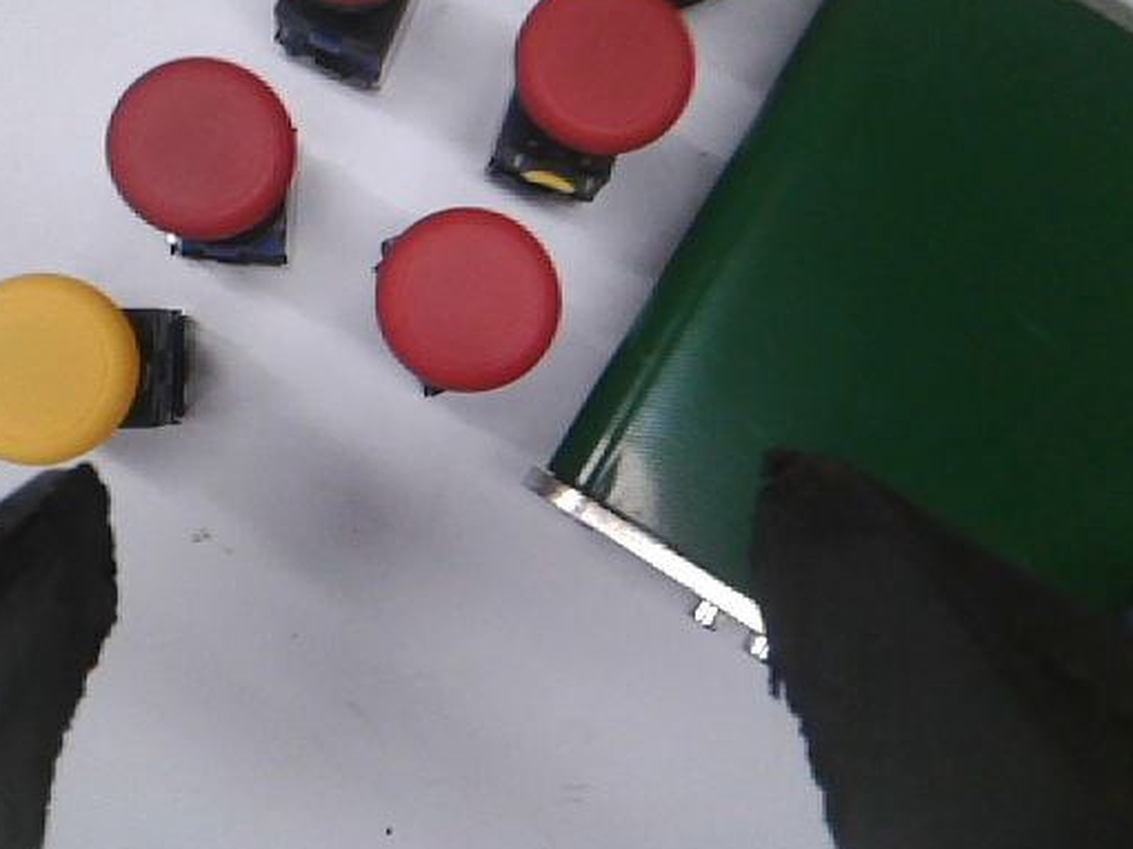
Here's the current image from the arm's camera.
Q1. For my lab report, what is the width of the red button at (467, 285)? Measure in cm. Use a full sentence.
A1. The real width of the red button at (467, 285) is roughly 3.7 cm.

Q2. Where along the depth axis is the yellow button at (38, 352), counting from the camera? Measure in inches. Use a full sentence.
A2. The yellow button at (38, 352) sits 8.5 in from the camera.

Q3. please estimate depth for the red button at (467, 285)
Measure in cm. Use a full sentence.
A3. Seen from the camera, the red button at (467, 285) lies at a depth of 22.2 cm.

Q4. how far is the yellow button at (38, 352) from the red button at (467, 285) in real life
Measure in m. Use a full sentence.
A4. A straight line from the red button at (467, 285) to the yellow button at (38, 352) would be 0.086 m long.

